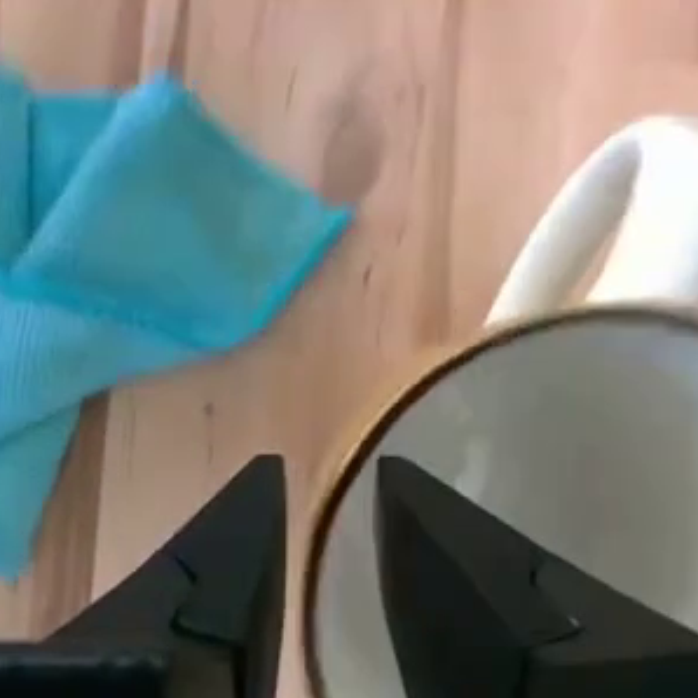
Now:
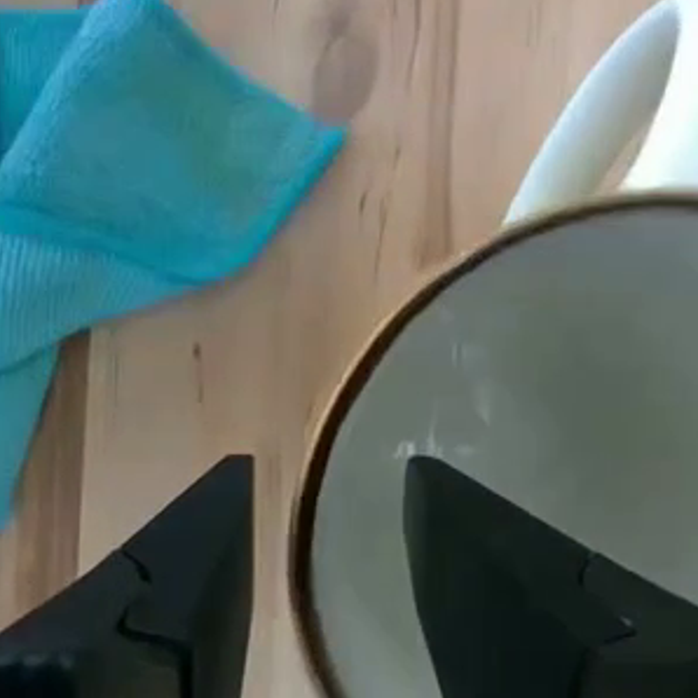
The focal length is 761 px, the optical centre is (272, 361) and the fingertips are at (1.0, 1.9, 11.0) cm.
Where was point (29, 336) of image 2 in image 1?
[54, 395]
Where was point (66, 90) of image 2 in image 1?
[97, 173]
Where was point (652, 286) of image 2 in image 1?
[620, 381]
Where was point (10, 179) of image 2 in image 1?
[42, 251]
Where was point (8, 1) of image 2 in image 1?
[47, 86]
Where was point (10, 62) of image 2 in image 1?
[45, 144]
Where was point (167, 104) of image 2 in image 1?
[189, 186]
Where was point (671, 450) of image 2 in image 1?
[641, 526]
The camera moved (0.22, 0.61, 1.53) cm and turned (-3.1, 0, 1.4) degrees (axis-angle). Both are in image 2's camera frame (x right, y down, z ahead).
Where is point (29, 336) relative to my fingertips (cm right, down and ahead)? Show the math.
Same point in image 1: (54, 395)
Lens distortion: small
Corrected for the turn = (54, 395) rotated by (3.1, 0, -1.4) degrees = (55, 359)
Parallax in x = 55 − 29 = 26 px
Pixels from centre = 55 − 272 = -217 px
Depth = (focal length × move right − pixels from centre × move ahead) / parallax = (761 × 0.22 − (-217) × 1.53) / 26 = (167.42 − (-332.01)) / 26 = 499.43 / 26 = 19.2 cm
Right of the camera = (x − centre x) × depth / focal length = (29 − 272) × 19.2 / 761 = -6.1 cm
Down from the camera = (y − centre y) × depth / focal length = (336 − 361) × 19.2 / 761 = -0.6 cm
Offset = (right, down, depth) − fingertips = (-6.1, -0.6, 19.2) − (1.0, 1.9, 11.0) = (-7.1, -2.5, 8.2) cm
Between the fingers? no
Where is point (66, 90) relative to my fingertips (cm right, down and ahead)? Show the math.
Same point in image 1: (97, 173)
Lens distortion: small
Corrected for the turn = (97, 173) rotated by (3.1, 0, -1.4) degrees = (89, 133)
Parallax in y = 133 − 90 = 43 px
Pixels from centre = 133 − 361 = -228 px
Depth = (focal length × move down − pixels from centre × move ahead) / parallax = (761 × 0.61 − (-228) × 1.53) / 43 = (464.21 − (-348.84)) / 43 = 813.05 / 43 = 18.9 cm
Right of the camera = (x − centre x) × depth / focal length = (66 − 272) × 18.9 / 761 = -5.1 cm
Down from the camera = (y − centre y) × depth / focal length = (90 − 361) × 18.9 / 761 = -6.7 cm
Offset = (right, down, depth) − fingertips = (-5.1, -6.7, 18.9) − (1.0, 1.9, 11.0) = (-6.1, -8.6, 7.9) cm
Between the fingers? no
